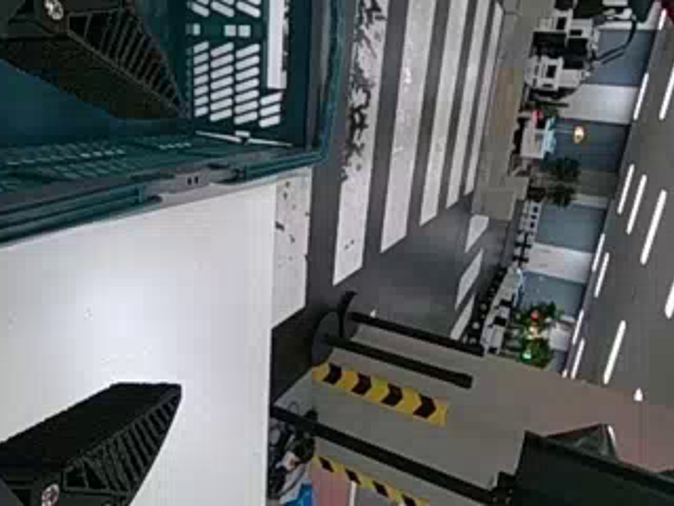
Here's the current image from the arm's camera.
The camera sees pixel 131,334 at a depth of 44 cm.
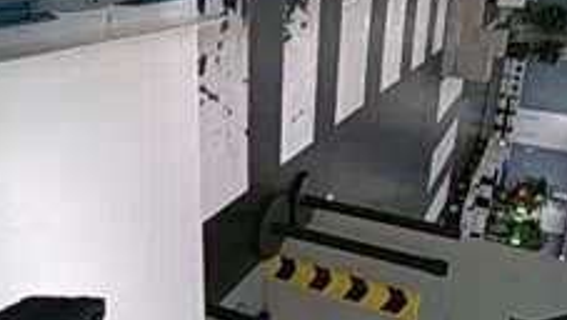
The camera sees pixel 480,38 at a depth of 724 cm.
